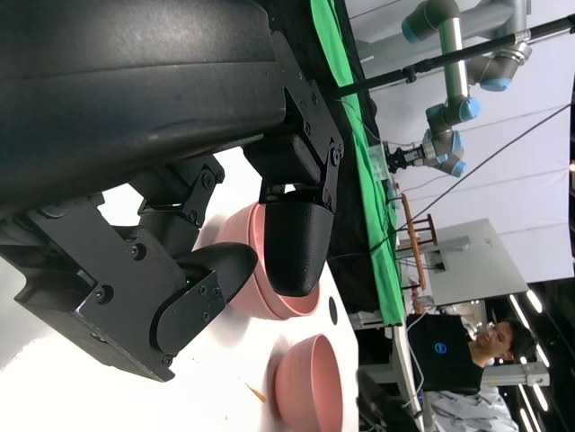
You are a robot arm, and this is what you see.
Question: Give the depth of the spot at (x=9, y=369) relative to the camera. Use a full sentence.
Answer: The range from the camera to the spot at (x=9, y=369) is 0.165 m.

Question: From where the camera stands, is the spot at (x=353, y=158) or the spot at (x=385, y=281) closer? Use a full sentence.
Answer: Of the spot at (x=353, y=158) and the spot at (x=385, y=281), the lower depth value goes to the spot at (x=353, y=158).

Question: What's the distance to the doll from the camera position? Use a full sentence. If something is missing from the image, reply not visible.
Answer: not visible

